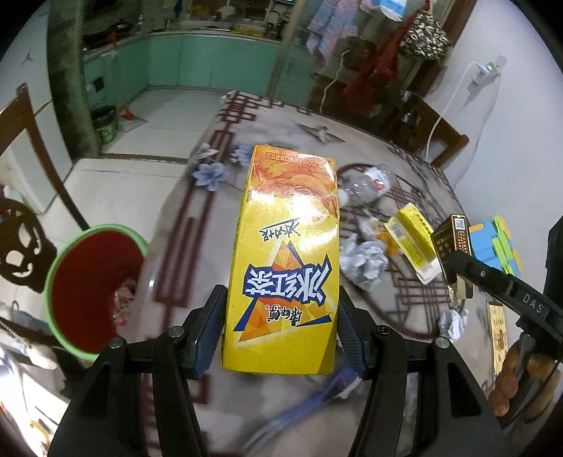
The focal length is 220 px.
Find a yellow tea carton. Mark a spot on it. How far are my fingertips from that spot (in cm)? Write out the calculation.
Where the fingertips would meet: at (277, 287), depth: about 13.1 cm
Yellow tea carton: at (282, 302), depth: about 9.7 cm
Ahead = object depth - fingertip depth = 9.7 - 13.1 = -3.4 cm
Right of the fingertips: about 0.2 cm
Down from the fingertips: about -0.1 cm
Total distance = sqrt(ahead^2 + right^2 + down^2) = sqrt((-3.4)^2 + 0.2^2 + (-0.1)^2) = 3.4 cm
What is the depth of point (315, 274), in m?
0.10
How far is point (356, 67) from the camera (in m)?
0.76
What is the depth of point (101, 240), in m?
0.32
